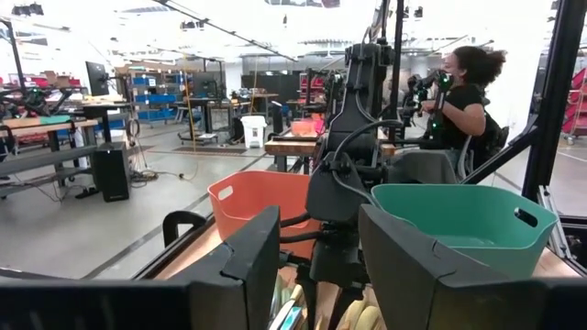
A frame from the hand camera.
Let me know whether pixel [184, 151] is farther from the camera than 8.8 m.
No.
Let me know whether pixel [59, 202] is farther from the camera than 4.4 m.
No.
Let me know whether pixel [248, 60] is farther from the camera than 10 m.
No.
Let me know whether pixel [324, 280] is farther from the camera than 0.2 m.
Yes.
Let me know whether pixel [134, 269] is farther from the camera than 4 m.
No.
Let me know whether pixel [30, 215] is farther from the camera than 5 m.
No.
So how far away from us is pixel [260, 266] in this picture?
Close to 0.07 m.
